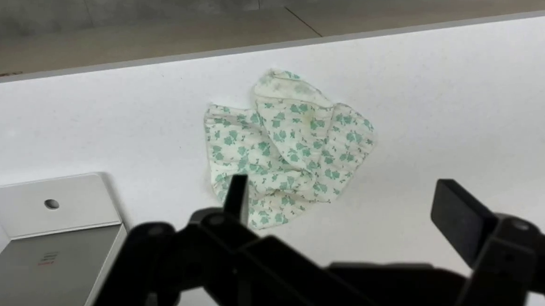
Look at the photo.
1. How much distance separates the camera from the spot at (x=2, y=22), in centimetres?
107.8 centimetres.
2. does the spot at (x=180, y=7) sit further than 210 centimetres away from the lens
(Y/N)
N.
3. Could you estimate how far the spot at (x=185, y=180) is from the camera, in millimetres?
564 millimetres.
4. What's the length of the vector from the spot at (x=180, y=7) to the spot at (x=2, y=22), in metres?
0.552 metres.
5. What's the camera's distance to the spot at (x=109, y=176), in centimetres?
54.8 centimetres.
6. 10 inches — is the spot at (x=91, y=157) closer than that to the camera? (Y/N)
N.
